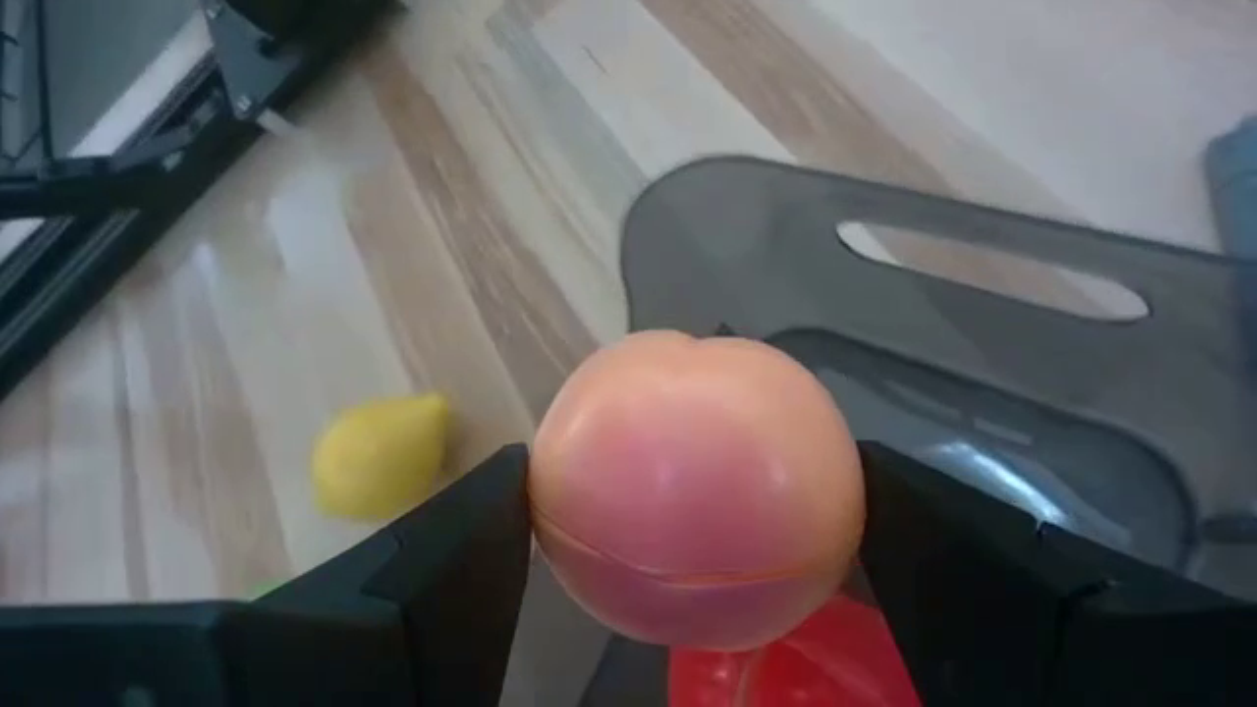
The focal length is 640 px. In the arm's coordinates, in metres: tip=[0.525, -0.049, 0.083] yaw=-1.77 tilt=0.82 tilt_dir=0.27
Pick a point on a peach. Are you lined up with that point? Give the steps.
Peach: pixel (698, 515)
Going straight down, the gripper lands at: (692, 463)
Offset right in the image ≈ 0.008 m
Offset up in the image ≈ -0.012 m
Image right, in the arm's axes = (cos(yaw), sin(yaw)) = (cos(-1.77), sin(-1.77)) = (-0.198, -0.980)
Image up, in the arm's axes = (-sin(yaw), cos(yaw)) = (0.980, -0.198)
Move = offset right × image right + offset up × image up = 0.008 × (-0.198, -0.980) + (-0.012) × (0.980, -0.198) = (-0.013, -0.005) m
New position = tip + move = (0.525, -0.049) + (-0.013, -0.005) = (0.512, -0.054) m
Distance to move = √((-0.013)² + (-0.005)²) = 0.014 m
Lined up (within 0.02 m)? 0.014 < 0.02, so yes
